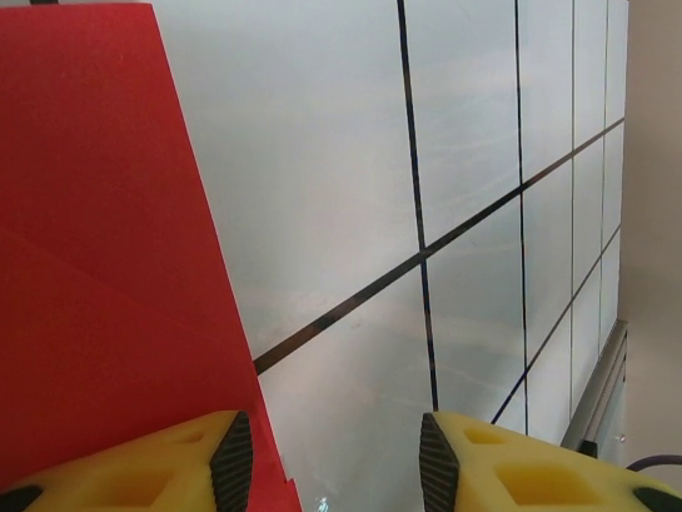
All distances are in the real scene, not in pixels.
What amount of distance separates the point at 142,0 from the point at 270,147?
0.036 metres

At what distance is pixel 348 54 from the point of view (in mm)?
124

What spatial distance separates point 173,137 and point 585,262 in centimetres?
35.6

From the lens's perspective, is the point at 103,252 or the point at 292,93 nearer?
the point at 103,252

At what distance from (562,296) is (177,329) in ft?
0.957

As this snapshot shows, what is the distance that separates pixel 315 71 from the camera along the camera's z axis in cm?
11.5

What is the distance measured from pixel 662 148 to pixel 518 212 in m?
0.365

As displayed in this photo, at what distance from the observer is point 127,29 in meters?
0.074

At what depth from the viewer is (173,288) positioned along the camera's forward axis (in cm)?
8.5

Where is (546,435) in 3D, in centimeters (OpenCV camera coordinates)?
(13.1, 11.5, 31.9)

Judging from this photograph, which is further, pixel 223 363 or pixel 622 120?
pixel 622 120

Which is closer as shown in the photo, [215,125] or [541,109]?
[215,125]

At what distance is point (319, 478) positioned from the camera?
0.425 feet

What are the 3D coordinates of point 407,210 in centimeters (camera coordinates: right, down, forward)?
(2.0, -1.4, 15.4)

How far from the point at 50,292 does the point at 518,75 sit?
21.5 centimetres

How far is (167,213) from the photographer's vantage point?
0.083 m

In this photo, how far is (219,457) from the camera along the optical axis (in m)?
0.073

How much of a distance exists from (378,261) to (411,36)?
68mm

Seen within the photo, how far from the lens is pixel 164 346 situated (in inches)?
3.33

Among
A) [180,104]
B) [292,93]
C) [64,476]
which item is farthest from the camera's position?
[292,93]

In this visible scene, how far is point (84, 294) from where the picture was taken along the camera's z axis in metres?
0.073

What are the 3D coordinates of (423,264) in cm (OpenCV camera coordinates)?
(2.7, 0.3, 16.5)

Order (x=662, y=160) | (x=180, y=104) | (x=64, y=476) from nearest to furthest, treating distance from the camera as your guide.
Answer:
(x=64, y=476), (x=180, y=104), (x=662, y=160)
